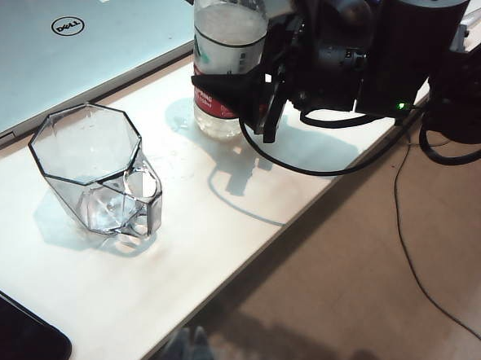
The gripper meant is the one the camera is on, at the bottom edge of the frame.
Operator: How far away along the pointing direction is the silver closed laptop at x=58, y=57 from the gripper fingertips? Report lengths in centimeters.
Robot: That'd be 40.3 centimeters.
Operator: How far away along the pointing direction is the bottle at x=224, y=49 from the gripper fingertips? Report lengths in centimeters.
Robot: That'd be 29.4 centimeters.
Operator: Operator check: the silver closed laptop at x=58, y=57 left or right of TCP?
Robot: Left for the silver closed laptop at x=58, y=57.
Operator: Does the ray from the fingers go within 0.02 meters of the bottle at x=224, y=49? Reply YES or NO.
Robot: NO
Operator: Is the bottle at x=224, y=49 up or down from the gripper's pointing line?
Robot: Go up.
